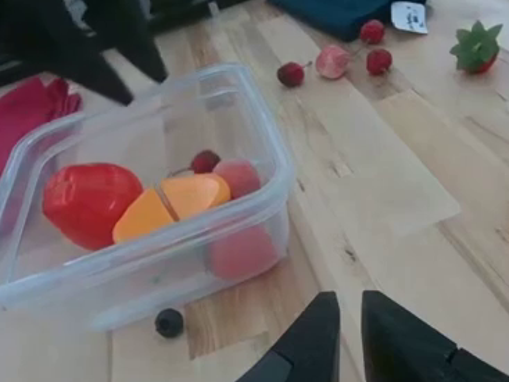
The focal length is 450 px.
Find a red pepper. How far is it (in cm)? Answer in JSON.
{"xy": [90, 192], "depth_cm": 27.8}
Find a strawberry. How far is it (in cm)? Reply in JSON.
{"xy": [380, 56], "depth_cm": 40.1}
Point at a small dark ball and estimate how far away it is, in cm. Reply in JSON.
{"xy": [168, 322], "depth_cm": 24.7}
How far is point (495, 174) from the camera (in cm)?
28.4
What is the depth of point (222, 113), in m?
0.356
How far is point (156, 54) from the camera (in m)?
0.315
